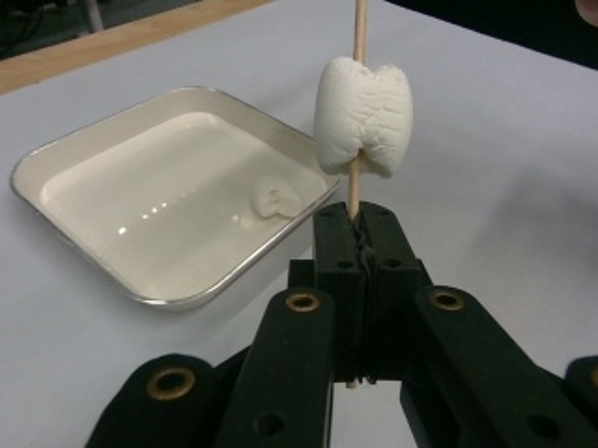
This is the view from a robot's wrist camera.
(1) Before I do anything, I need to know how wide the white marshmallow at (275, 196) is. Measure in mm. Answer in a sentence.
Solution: My estimate is 29 mm.
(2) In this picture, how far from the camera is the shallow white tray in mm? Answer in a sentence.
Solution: The shallow white tray sits about 251 mm away.
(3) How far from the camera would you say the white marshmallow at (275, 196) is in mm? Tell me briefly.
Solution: Depth: 252 mm.
